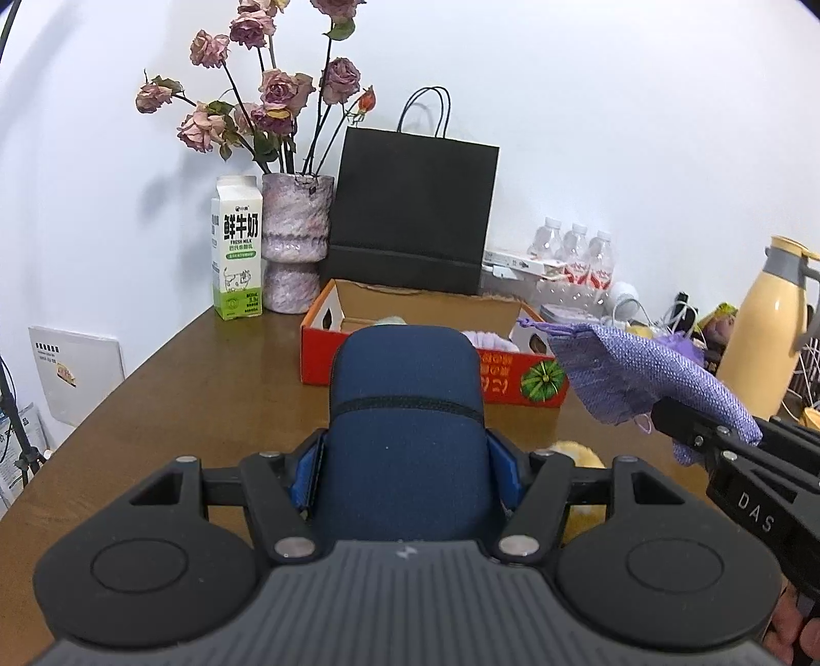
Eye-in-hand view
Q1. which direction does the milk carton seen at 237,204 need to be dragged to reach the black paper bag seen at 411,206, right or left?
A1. Right.

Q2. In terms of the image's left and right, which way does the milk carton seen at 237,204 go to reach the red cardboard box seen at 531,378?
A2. Right.

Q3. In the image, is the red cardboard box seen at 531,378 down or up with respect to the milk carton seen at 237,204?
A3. Down.

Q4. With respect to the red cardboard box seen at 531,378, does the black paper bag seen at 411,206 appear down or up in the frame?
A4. Up.

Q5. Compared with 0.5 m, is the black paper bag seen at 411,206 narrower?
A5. Yes.

